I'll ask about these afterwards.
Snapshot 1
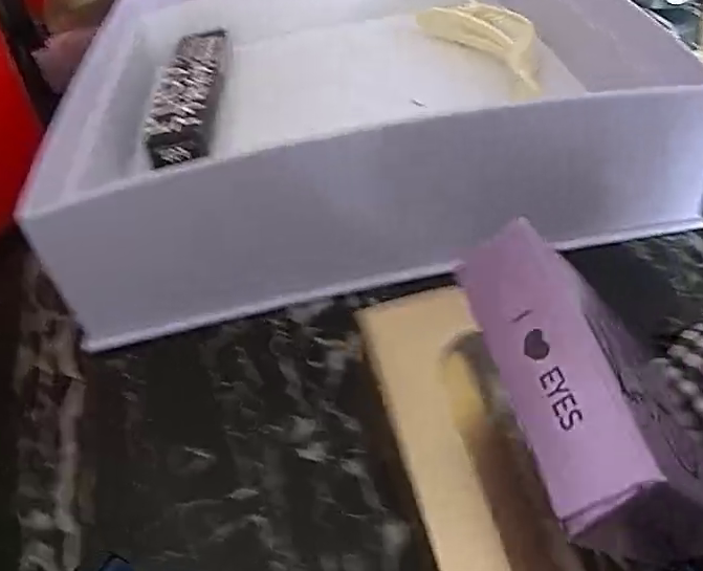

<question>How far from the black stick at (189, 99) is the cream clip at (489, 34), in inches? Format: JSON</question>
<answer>{"value_in": 5.8}</answer>
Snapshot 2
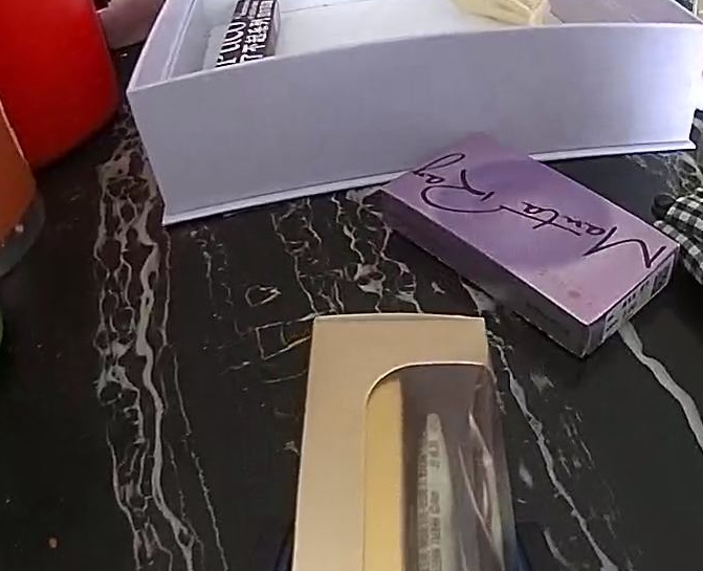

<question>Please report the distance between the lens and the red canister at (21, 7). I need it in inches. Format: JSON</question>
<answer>{"value_in": 9.9}</answer>
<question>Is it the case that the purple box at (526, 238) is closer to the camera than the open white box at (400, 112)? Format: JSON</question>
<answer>{"value": true}</answer>
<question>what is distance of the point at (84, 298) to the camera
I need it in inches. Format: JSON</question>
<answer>{"value_in": 8.8}</answer>
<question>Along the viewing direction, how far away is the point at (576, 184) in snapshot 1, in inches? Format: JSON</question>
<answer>{"value_in": 7.6}</answer>
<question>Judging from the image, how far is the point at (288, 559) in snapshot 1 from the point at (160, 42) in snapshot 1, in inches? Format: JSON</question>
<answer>{"value_in": 12.1}</answer>
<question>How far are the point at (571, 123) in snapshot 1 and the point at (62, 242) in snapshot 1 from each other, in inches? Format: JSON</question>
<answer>{"value_in": 6.0}</answer>
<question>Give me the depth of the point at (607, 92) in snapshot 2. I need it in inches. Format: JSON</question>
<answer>{"value_in": 9.0}</answer>
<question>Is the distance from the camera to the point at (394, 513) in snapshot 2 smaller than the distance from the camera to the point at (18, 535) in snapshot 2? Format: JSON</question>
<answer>{"value": true}</answer>
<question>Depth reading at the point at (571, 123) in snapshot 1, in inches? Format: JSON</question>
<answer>{"value_in": 6.9}</answer>
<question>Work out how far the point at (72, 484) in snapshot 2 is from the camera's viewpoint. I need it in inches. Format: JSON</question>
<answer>{"value_in": 6.5}</answer>
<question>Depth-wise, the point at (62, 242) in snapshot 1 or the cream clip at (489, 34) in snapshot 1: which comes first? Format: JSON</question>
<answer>{"value": "point at (62, 242) in snapshot 1"}</answer>
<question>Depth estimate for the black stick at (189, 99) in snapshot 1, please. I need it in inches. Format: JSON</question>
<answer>{"value_in": 11.0}</answer>
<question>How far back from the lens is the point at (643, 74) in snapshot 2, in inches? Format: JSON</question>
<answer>{"value_in": 8.8}</answer>
